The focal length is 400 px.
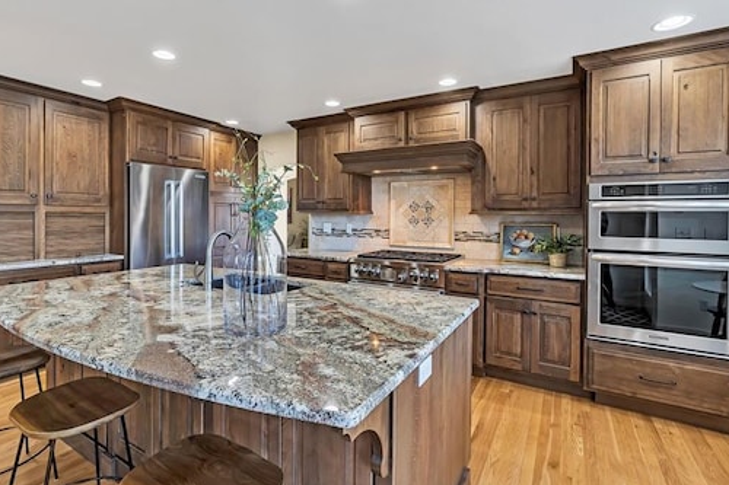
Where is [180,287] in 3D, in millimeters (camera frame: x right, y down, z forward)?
(-1026, 246, 2181)

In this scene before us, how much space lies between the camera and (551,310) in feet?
9.95

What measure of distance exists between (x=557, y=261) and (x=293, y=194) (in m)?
3.05

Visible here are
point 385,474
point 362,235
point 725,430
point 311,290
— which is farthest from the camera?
point 362,235

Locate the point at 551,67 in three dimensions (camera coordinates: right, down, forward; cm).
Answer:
(136, -129, 291)

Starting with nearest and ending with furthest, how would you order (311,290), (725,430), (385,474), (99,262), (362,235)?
(385,474)
(311,290)
(725,430)
(99,262)
(362,235)

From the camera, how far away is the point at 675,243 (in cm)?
259

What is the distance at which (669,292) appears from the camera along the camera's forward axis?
263 centimetres

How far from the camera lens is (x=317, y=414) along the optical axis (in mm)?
829

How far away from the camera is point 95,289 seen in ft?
6.84

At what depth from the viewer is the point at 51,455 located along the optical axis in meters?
1.35

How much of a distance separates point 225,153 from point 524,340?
12.7 ft

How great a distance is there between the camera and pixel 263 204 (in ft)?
4.64

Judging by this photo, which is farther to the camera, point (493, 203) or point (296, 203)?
point (296, 203)

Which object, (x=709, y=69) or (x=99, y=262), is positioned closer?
(x=709, y=69)

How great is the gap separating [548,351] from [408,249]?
161 centimetres

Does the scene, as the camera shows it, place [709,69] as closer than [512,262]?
Yes

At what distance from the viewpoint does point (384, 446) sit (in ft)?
3.67

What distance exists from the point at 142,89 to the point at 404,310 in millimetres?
3120

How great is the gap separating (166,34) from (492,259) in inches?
124

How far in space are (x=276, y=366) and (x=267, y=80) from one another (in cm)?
269

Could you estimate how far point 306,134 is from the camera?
447cm

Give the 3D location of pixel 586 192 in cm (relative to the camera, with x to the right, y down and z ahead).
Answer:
(157, -36, 289)
